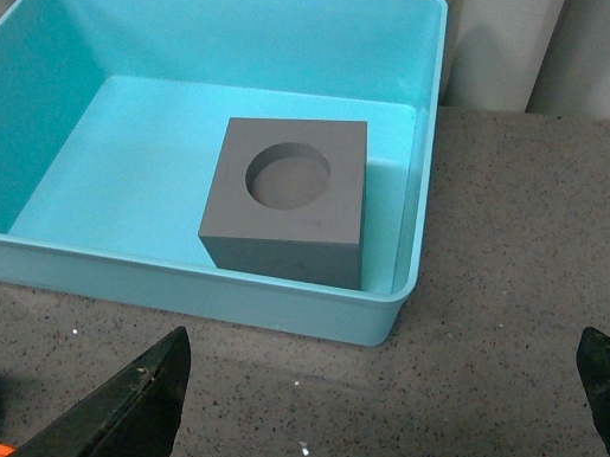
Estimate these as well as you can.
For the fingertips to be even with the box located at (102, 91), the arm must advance 37.3 cm.
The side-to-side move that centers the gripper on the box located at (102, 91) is 22.9 cm left.
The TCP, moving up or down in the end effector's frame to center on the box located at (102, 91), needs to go 3.5 cm down.
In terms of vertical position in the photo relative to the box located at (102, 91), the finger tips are further down.
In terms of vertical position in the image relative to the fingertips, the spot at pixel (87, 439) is further down.
